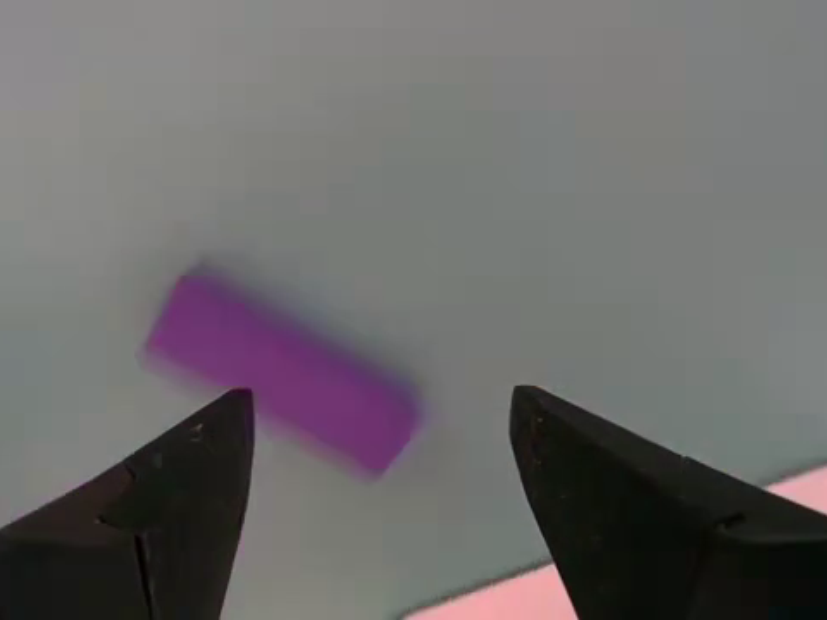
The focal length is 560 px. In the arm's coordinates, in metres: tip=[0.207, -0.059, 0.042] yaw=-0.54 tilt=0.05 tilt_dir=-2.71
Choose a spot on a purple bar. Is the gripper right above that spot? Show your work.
Purple bar: at (230, 341)
Spot straight below the gripper: (373, 316)
Offset right in the picture: about -0.038 m
Offset up in the picture: about -0.002 m
Picture right, in the arm's axes = (cos(yaw), sin(yaw)) = (cos(-0.54), sin(-0.54)) = (0.858, -0.514)
Picture up, in the arm's axes = (-sin(yaw), cos(yaw)) = (0.514, 0.858)
Move = offset right * picture right + offset up * picture up = -0.038 * (0.858, -0.514) + (-0.002) * (0.514, 0.858) = (-0.034, 0.018) m
New position = tip + move = (0.207, -0.059) + (-0.034, 0.018) = (0.173, -0.041) m
Length of the move = sqrt((-0.034)^2 + 0.018^2) = 0.038 m
Lined up (within 0.02 m)? 0.038 >= 0.02, so no
